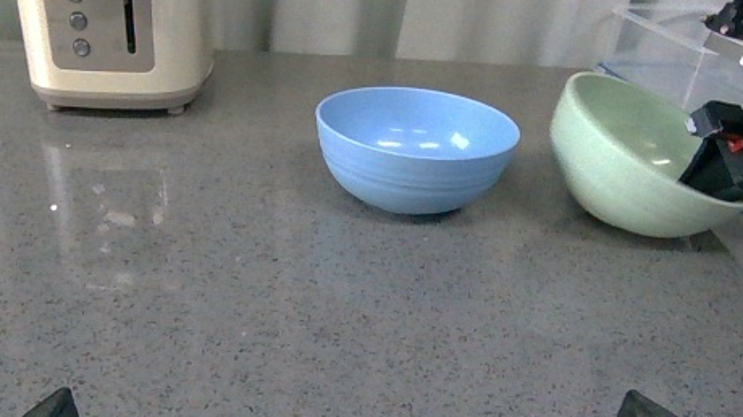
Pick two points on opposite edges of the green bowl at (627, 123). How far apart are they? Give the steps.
Real span ~ 13.2 cm
Edge pixels: (570, 78), (691, 234)
Apparent span = sqrt((691 - 570)**2 + (234 - 78)**2) = 197 px
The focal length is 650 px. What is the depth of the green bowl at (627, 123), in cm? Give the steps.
Distance = focal length * real span / apparent span = 650 * 13.2 / 197 = 43.6 cm
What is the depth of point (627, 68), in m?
0.73
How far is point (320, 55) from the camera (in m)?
0.78
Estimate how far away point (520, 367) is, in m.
0.31
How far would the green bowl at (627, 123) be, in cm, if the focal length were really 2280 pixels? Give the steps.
Distance = focal length * real span / apparent span = 2280 * 13.2 / 197 = 152.8 cm
